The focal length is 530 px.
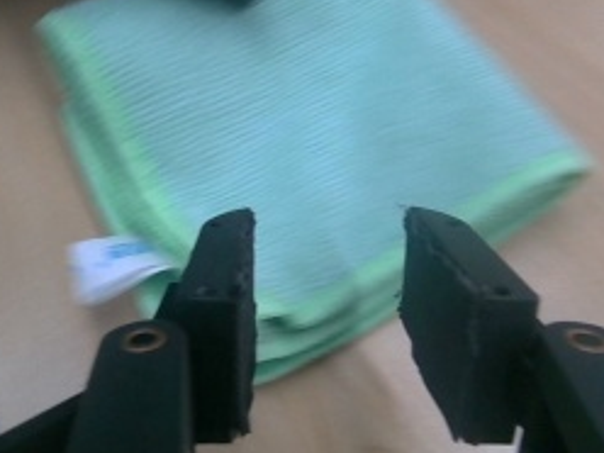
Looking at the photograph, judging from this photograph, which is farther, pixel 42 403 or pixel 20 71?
pixel 20 71

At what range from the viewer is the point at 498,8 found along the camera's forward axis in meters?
0.20

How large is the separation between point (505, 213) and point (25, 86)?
0.611 ft

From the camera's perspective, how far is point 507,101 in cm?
16.8

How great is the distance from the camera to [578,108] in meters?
0.18

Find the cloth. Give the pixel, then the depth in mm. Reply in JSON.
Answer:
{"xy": [305, 101], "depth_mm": 169}

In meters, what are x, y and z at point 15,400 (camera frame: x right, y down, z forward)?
(-0.083, 0.050, 0.150)

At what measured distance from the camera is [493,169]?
159mm

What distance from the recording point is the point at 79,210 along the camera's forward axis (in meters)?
0.18

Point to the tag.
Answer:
(103,264)

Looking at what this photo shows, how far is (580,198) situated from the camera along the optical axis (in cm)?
16.3

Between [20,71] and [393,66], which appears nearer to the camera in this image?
[393,66]

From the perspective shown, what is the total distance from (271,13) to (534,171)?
0.10 m

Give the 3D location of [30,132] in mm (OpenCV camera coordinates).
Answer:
(-103, -36, 197)

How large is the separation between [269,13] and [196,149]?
0.05 m

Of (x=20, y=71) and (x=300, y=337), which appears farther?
(x=20, y=71)

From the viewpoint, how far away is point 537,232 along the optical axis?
6.26 inches

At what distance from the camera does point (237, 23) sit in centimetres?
17.1

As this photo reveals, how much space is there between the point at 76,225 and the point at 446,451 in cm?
13.3
